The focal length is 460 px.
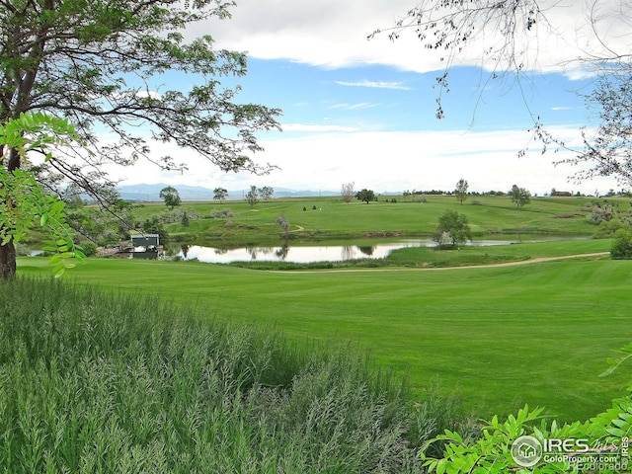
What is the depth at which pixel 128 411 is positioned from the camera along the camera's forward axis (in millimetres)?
3367

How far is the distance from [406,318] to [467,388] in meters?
5.70

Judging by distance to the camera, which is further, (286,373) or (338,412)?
(286,373)

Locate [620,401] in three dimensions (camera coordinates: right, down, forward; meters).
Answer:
(1.22, 0.66, 1.85)

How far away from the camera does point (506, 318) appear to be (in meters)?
11.9

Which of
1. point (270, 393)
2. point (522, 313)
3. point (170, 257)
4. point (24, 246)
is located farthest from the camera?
point (170, 257)

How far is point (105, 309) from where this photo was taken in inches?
247

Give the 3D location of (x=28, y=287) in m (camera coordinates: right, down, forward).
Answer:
(-5.22, 0.92, 8.38)

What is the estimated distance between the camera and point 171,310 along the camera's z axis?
7.06 meters

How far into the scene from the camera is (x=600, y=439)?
1716 mm

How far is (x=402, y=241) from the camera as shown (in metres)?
73.4

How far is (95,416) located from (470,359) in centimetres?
593

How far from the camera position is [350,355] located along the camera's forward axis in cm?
500

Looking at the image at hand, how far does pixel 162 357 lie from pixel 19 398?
66.4 inches

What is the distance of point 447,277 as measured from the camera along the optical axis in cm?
2866

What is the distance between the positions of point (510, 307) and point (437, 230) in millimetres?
48976

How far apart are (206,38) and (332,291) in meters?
9.94

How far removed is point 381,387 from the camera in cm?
446

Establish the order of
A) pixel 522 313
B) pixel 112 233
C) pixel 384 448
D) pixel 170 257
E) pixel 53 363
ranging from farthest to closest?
pixel 170 257
pixel 522 313
pixel 112 233
pixel 53 363
pixel 384 448

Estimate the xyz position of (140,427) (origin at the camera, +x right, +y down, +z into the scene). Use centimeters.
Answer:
(-116, 125, 305)

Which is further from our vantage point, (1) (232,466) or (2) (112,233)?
(2) (112,233)

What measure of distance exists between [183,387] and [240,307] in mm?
8358

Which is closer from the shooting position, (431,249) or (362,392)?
(362,392)
